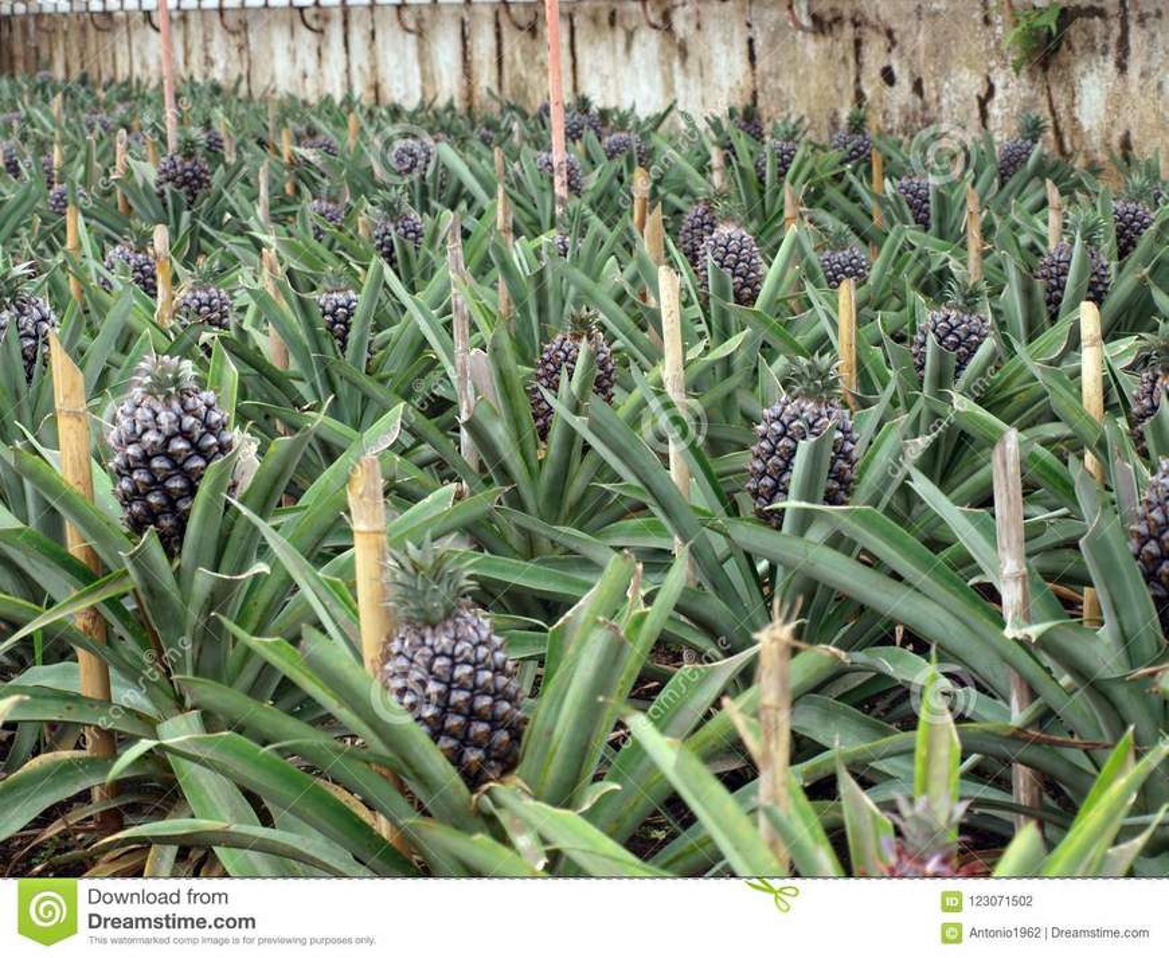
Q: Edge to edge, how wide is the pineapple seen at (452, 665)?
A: about 0.13 metres
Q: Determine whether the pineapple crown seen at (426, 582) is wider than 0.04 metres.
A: yes
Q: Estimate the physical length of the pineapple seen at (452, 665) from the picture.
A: about 0.26 metres
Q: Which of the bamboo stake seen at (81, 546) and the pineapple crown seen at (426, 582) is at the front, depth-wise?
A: the pineapple crown
